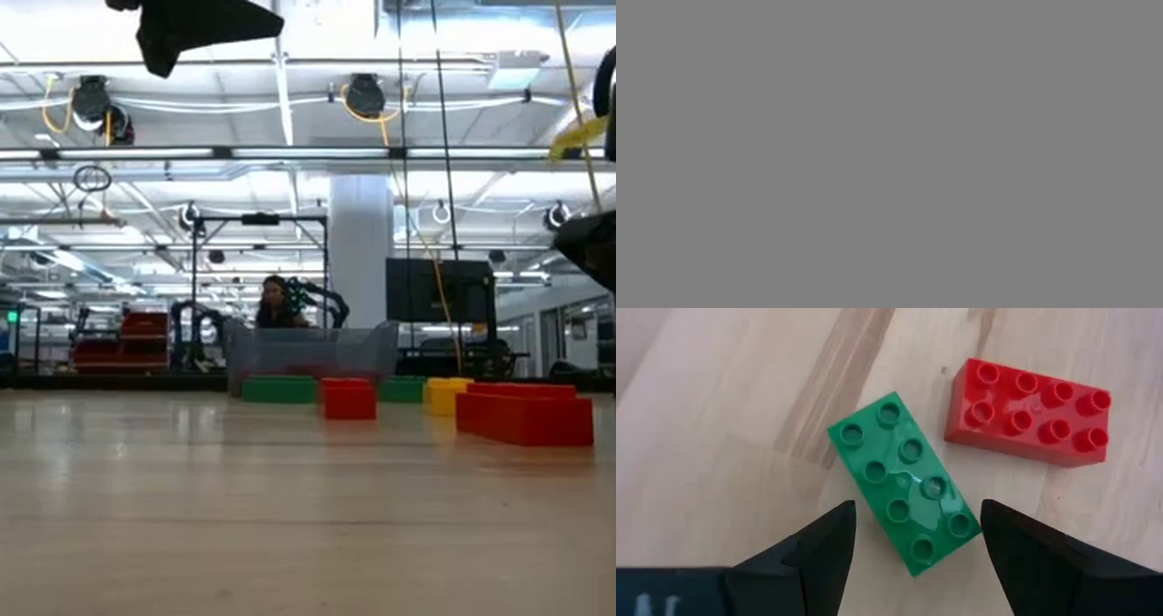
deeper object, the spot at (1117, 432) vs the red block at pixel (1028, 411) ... the spot at (1117, 432)
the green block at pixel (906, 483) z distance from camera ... 10 cm
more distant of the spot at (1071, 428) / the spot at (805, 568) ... the spot at (1071, 428)
